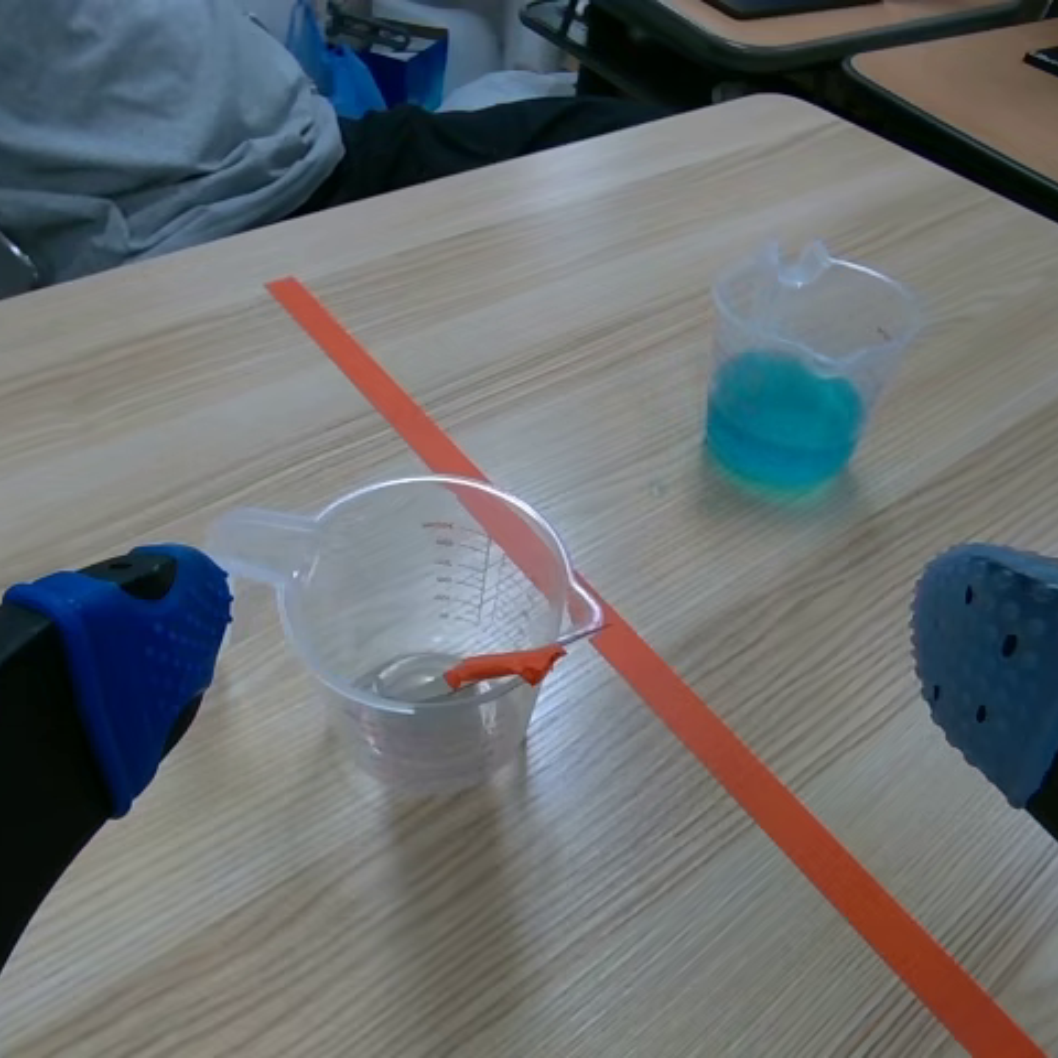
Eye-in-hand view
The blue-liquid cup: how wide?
8.1 centimeters.
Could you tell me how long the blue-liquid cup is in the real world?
11.7 centimeters.
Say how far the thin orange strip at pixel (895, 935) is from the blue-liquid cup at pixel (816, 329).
29.1 centimeters.
